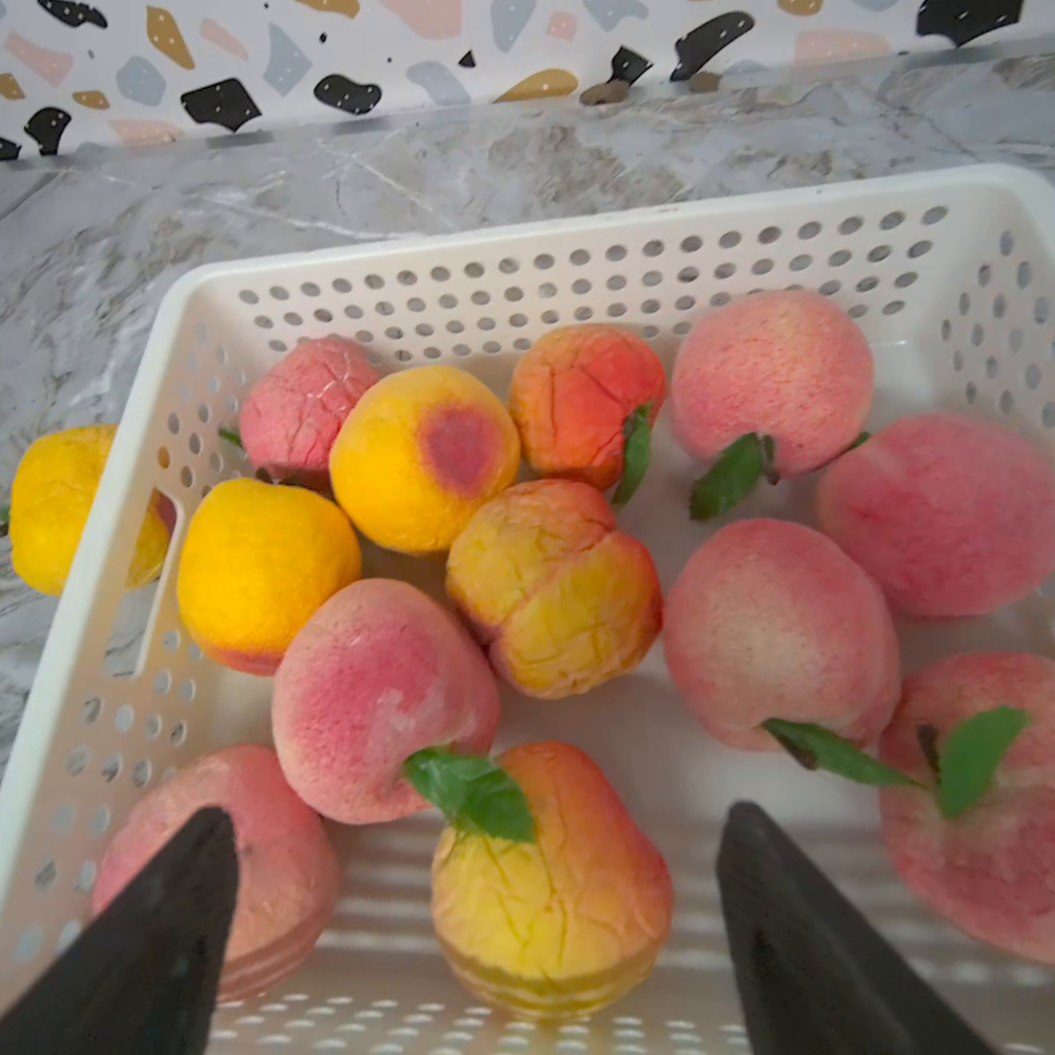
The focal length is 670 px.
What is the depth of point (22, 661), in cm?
31.1
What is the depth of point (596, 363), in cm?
25.9
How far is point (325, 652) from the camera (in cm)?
19.9
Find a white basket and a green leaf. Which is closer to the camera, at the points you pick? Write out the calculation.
White basket: pixel (956, 257), depth ≈ 25.8 cm
Green leaf: pixel (462, 783), depth ≈ 19.4 cm
Depths: 19.4 < 25.8
Answer: green leaf
